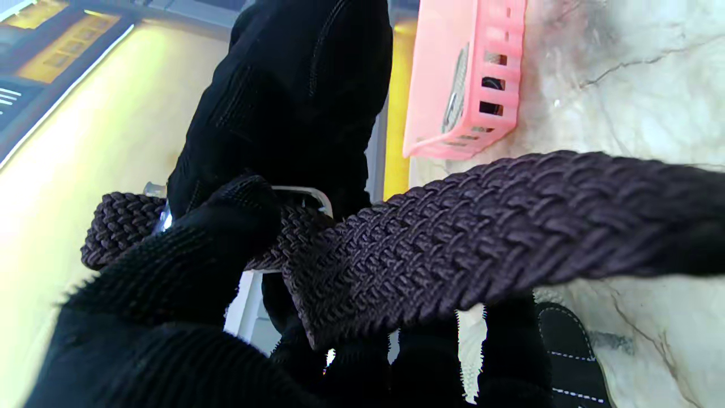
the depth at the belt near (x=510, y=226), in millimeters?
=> 56
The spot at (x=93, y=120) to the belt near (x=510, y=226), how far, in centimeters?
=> 66.3
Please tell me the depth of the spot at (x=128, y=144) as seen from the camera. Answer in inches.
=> 19.8
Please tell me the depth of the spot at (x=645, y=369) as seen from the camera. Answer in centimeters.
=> 14.5
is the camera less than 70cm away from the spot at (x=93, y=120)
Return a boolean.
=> true
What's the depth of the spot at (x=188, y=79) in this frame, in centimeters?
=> 60.7
